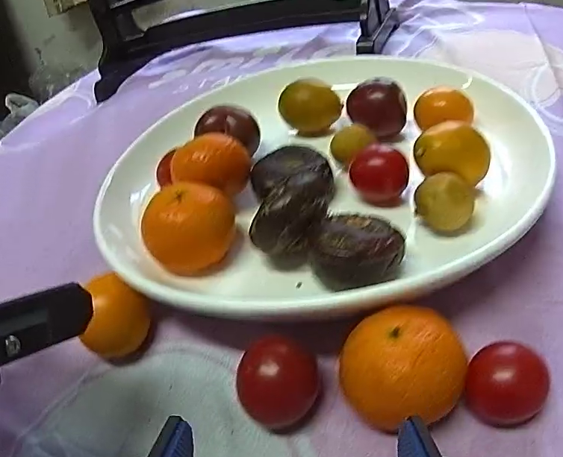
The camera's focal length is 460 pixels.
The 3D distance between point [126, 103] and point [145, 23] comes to 0.959 meters.
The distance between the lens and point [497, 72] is 0.338 meters.
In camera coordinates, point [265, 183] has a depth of 0.234 meters.
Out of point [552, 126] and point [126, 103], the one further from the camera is point [126, 103].
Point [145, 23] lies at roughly 1.263 meters from the camera.
